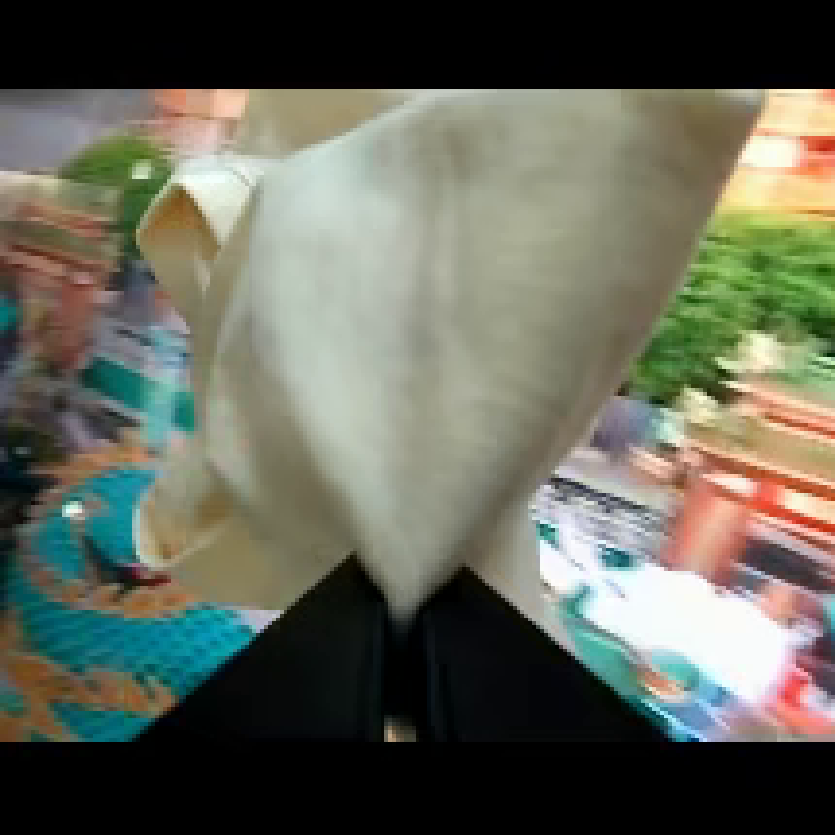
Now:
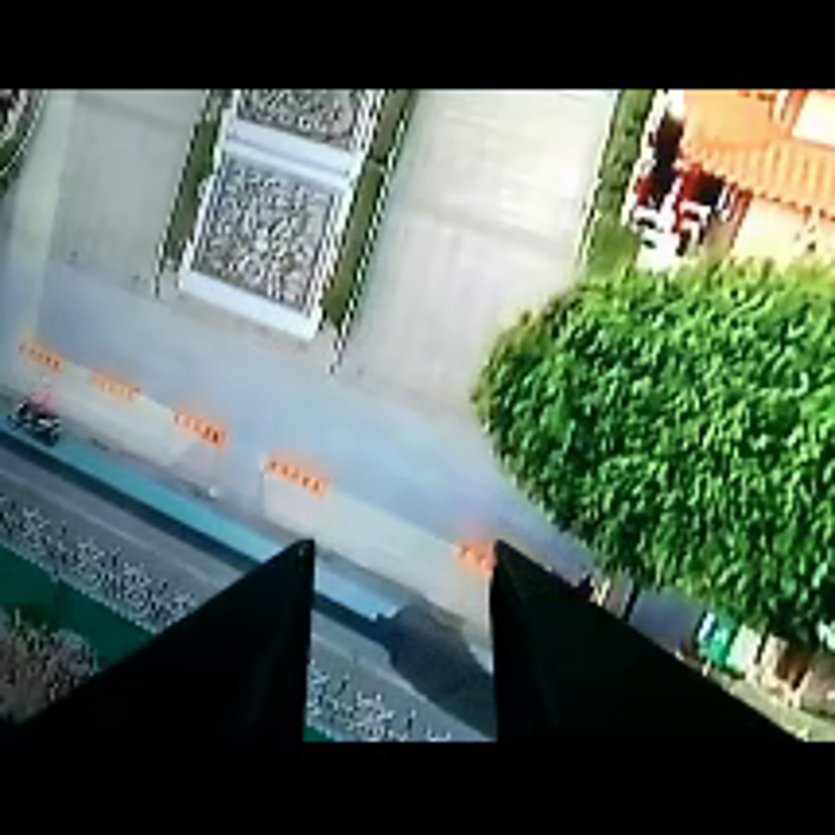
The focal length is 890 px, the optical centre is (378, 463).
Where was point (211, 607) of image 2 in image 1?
on the gripper
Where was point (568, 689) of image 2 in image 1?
on the gripper
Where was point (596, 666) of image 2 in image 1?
on the gripper
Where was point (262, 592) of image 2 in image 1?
on the gripper
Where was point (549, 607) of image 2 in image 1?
on the gripper
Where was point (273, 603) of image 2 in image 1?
on the gripper
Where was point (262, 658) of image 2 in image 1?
on the gripper
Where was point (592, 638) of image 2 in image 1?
on the gripper
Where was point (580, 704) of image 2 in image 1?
on the gripper
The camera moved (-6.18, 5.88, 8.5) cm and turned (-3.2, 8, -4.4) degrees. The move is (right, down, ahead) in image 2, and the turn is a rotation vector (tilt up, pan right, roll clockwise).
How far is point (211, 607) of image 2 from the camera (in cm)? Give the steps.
Match in image 1: it moves with the camera, so can't triangulate
Depth ~ 13.3 cm
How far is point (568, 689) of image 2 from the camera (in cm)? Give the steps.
Match in image 1: it moves with the camera, so can't triangulate
Depth ~ 11.4 cm
